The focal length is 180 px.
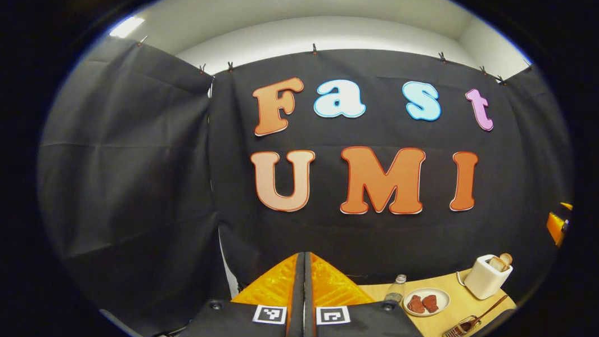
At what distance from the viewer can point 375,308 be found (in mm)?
48

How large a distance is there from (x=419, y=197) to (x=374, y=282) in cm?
50.1

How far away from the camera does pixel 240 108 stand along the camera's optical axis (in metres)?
0.954

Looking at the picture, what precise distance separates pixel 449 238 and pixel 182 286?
1.320 m

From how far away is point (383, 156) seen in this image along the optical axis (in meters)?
0.686

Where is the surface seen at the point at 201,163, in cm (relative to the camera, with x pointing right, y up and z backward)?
(-55.4, 3.8, -91.4)

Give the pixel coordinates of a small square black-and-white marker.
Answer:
(270, 314)

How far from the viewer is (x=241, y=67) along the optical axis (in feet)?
3.238

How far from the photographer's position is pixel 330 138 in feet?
2.508

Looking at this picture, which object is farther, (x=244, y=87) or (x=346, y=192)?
(x=244, y=87)

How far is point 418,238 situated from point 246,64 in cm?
147.5

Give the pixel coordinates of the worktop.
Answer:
(445,322)

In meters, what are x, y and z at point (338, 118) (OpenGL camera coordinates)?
(0.173, 0.256, -0.762)

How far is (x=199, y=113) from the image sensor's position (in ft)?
3.025

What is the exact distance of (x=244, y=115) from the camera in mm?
935

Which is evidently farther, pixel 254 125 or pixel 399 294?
pixel 254 125

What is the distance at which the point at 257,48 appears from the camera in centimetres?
100.9

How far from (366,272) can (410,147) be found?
26.35 inches

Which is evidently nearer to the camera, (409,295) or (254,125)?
(409,295)
